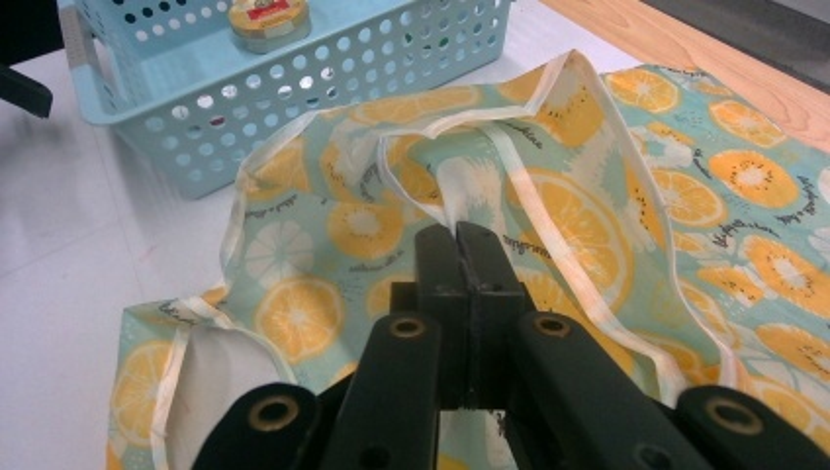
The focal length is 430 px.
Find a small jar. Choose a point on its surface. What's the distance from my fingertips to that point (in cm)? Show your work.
Where the fingertips would meet: pixel (448, 259), depth ≈ 11.2 cm
Small jar: pixel (269, 22), depth ≈ 35.8 cm
Ahead = object depth − fingertip depth = 35.8 − 11.2 = 24.6 cm
Right of the fingertips ≈ -13.2 cm
Down from the fingertips ≈ -18.6 cm
Distance = √(ahead² + right² + down²) = √(24.6² + (-13.2)² + (-18.6)²) = 33.5 cm
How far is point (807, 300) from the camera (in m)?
0.220
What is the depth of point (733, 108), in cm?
29.4
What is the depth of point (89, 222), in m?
0.292
